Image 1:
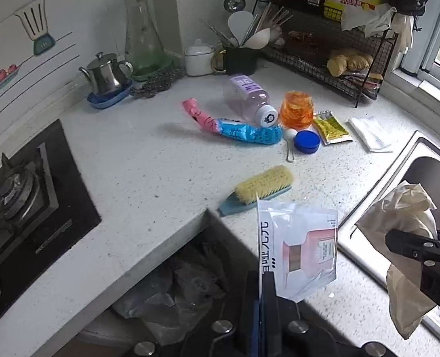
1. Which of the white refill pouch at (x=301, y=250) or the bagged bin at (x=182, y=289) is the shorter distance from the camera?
white refill pouch
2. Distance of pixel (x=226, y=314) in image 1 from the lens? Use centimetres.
8.3
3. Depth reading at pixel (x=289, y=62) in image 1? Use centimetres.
58.0
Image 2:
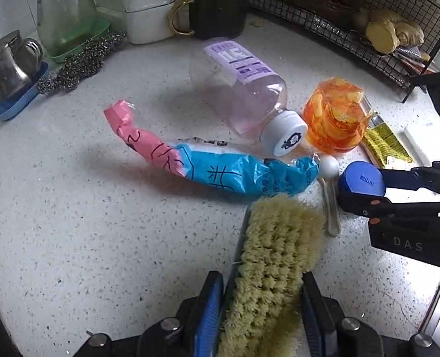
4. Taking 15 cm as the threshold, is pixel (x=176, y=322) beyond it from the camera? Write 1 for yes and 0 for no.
0
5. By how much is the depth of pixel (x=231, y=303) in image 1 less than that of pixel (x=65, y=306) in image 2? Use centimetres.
6.9
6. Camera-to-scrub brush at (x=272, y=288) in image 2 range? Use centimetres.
9.8
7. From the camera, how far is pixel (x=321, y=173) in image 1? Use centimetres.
37.4
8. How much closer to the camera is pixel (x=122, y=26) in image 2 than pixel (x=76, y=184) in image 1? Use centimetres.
8.6
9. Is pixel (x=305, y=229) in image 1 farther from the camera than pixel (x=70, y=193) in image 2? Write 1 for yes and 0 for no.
0
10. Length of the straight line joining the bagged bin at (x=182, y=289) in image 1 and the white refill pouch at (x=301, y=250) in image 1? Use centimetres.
79.0
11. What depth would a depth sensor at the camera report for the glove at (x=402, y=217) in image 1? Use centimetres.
14.7
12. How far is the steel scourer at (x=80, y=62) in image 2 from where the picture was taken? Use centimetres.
28.6
